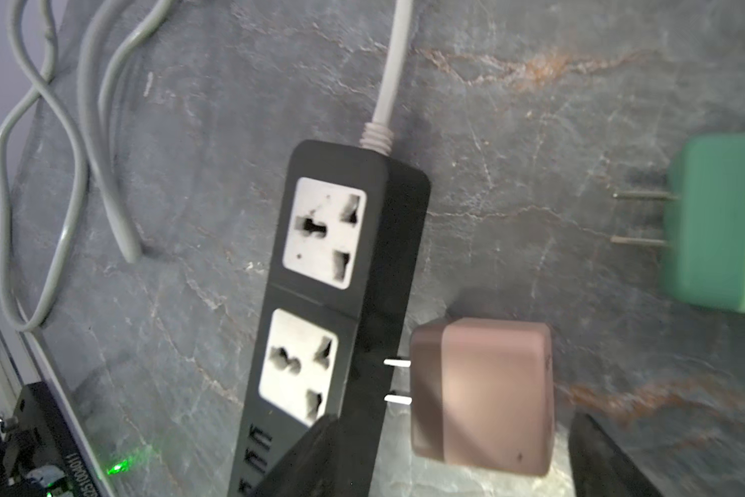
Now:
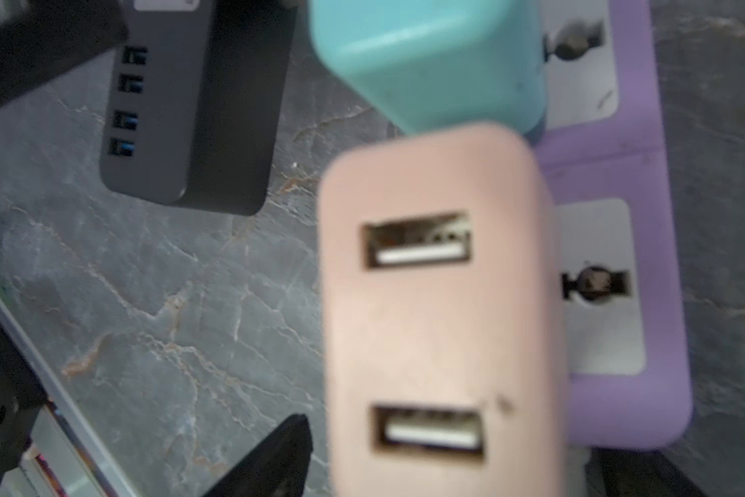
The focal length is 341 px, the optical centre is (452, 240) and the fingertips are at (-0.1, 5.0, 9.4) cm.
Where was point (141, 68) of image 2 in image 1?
[265, 452]
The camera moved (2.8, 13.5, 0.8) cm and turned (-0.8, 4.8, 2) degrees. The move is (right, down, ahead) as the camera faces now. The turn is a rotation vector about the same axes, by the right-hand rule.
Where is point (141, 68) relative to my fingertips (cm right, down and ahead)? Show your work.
Match in image 1: (265, 452)
Lens distortion: small
Without the rotation = (265, 452) rotated by (0.8, -4.8, -2) degrees = (236, 463)
Shift in y = 463 - 68 = 395 px
Pixels from centre = 463 - 240 = 223 px
Depth = (focal length × move down - pixels from centre × move ahead) / shift = (341 × 13.5 - 223 × 0.8) / 395 = (4603.5 - 178.4) / 395 = 4425.1 / 395 = 11.2 cm
Right of the camera ≈ -10.3 cm
Down from the camera ≈ -5.3 cm
From the fingertips = (right, down, depth) - fingertips = (-10.3, -5.3, 11.2) - (-0.1, 5.0, 9.4) = (-10.2, -10.3, 1.8) cm
Would closing now pinch that exact spot? no
